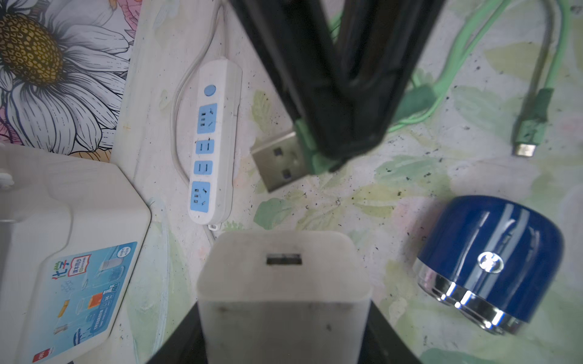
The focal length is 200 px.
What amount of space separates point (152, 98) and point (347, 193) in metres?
0.398

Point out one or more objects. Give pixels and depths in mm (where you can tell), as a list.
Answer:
- boxy white charger adapter (283,283): 68 mm
- green cable (458,63)
- USB plug (279,164)

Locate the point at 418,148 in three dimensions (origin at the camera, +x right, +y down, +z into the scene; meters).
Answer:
(0.107, -0.021, 0.164)

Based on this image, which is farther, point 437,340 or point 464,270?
point 437,340

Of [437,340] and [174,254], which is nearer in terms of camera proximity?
[437,340]

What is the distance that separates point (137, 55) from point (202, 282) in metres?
0.541

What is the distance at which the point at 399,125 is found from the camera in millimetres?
171

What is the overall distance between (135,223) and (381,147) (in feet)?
1.200

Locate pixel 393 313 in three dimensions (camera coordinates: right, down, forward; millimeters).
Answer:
(86, 102, 163)

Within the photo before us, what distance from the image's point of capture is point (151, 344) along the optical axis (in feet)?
1.065

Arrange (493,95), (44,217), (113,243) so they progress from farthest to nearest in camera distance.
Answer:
1. (113,243)
2. (44,217)
3. (493,95)

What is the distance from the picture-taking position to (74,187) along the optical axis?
29.1 cm

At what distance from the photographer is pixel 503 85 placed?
142mm

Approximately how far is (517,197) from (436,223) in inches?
2.04

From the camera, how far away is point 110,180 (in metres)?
0.360

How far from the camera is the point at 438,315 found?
14.9 cm

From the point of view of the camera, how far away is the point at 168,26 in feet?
1.248

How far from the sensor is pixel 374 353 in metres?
0.062
